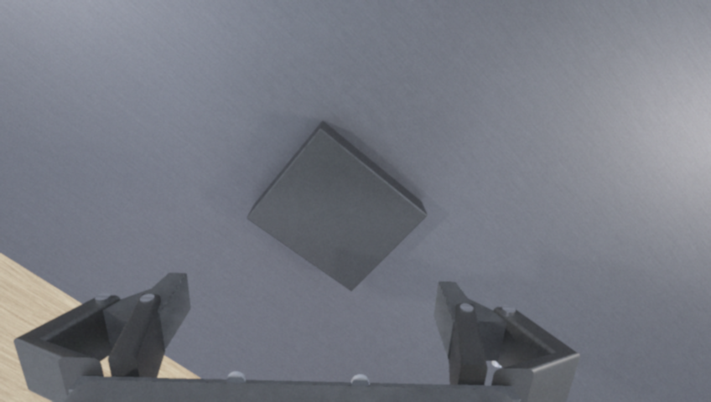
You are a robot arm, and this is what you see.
what depth is the box @ x=337, y=208 at
Answer in mm.
236
How far do you reckon the box @ x=337, y=208 is from the spot at x=168, y=182, in mm?
107
For this image, determine the depth of the spot at x=276, y=93. Answer in mm.
232
Which one is closer to the lens, the spot at x=173, y=16 or the spot at x=561, y=248, in this image?
spot at x=173, y=16
what's the real distance the spot at x=428, y=331 to the spot at x=173, y=16
Answer in mm.
257
Please tell me the depth of the spot at x=352, y=246 as seen from the camera. Answer in mm.
246
how much farther is the spot at x=428, y=331 compared to the spot at x=412, y=51
Answer in mm.
74
